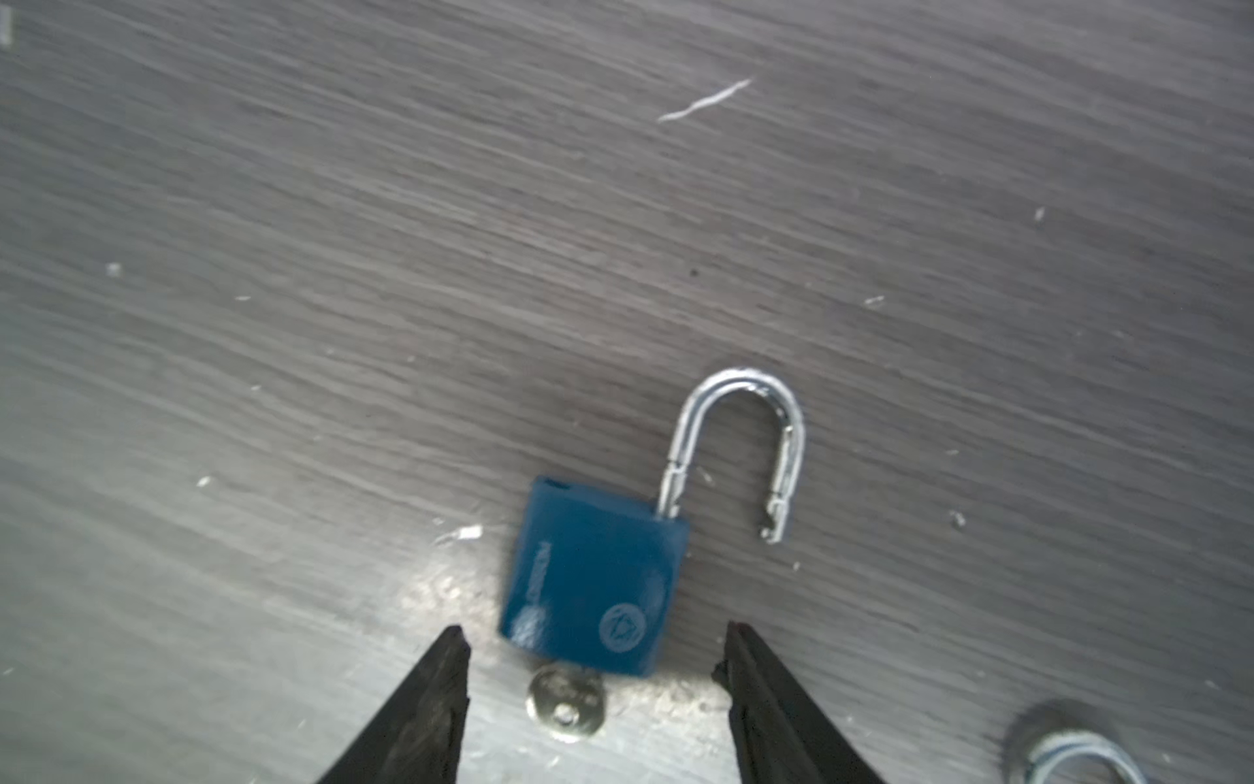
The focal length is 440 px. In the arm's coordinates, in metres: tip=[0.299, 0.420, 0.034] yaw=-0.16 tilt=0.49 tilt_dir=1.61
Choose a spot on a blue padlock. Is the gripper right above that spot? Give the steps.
Blue padlock: at (603, 545)
Spot straight below the gripper: (595, 642)
Error right in the picture ≈ 0.001 m
Error up in the picture ≈ 0.019 m
Picture right, in the arm's axes = (cos(yaw), sin(yaw)) = (cos(-0.16), sin(-0.16)) = (0.987, -0.159)
Picture up, in the arm's axes = (-sin(yaw), cos(yaw)) = (0.159, 0.987)
Move = error right × picture right + error up × picture up = 0.001 × (0.987, -0.159) + 0.019 × (0.159, 0.987) = (0.004, 0.019) m
New position = tip + move = (0.299, 0.420) + (0.004, 0.019) = (0.303, 0.439) m
Distance to move = √(0.004² + 0.019²) = 0.019 m
Lined up (within 0.02 m)? 0.019 < 0.02, so yes
